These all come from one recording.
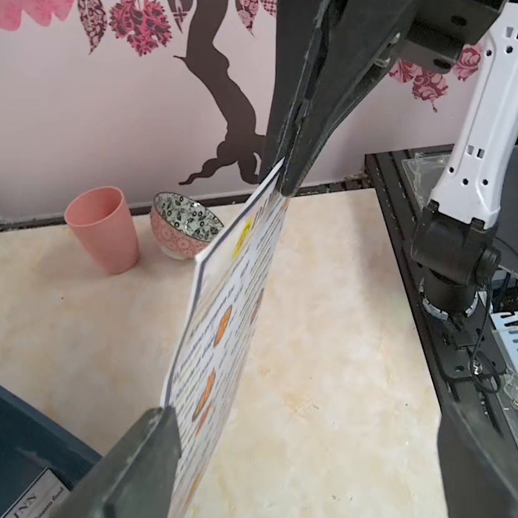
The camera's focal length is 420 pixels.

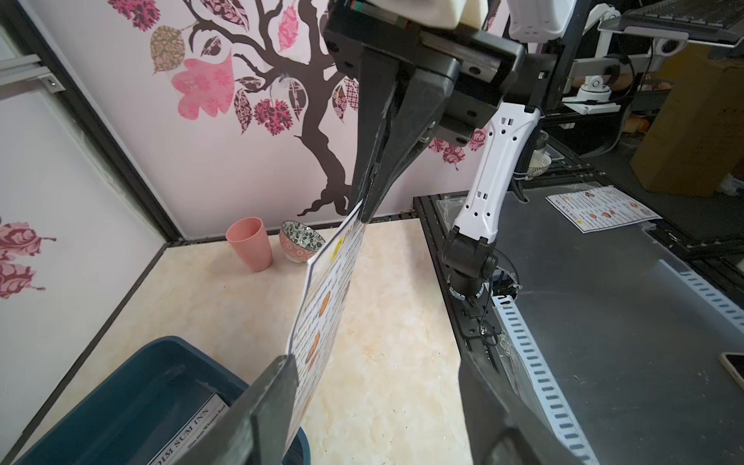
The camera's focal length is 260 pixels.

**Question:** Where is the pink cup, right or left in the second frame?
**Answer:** Left

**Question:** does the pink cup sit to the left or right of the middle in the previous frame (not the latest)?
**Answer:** Left

